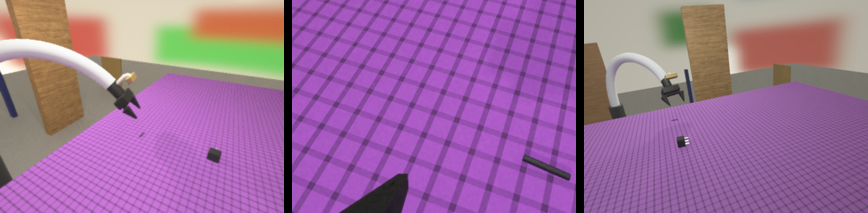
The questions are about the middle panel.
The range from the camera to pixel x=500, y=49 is 0.250 meters.
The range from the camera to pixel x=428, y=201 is 0.205 meters.
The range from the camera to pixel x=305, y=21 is 0.295 meters.
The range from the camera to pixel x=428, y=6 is 0.285 meters.
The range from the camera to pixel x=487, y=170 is 0.207 meters.
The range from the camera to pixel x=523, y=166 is 0.204 meters.
